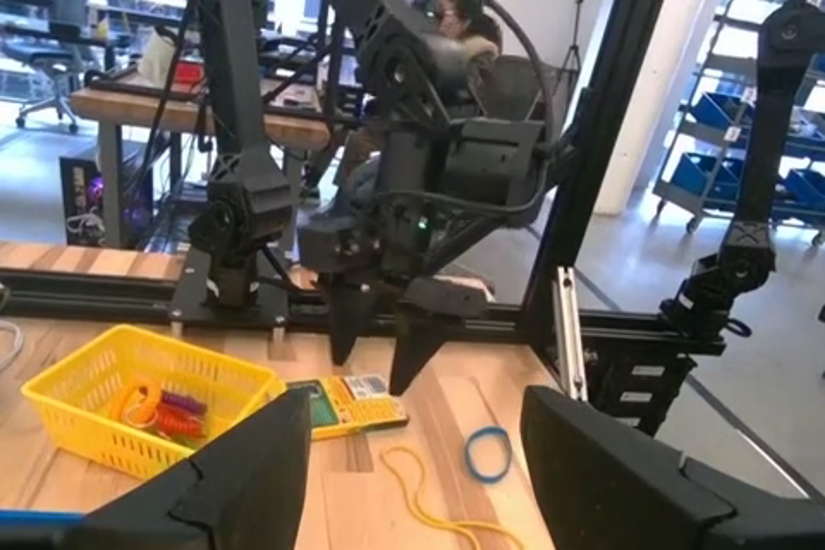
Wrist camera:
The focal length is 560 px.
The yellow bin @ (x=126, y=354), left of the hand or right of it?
The yellow bin @ (x=126, y=354)? left.
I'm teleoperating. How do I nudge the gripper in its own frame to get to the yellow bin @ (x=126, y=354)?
You'd move 22.5 cm left, 14.2 cm down and 34.3 cm forward.
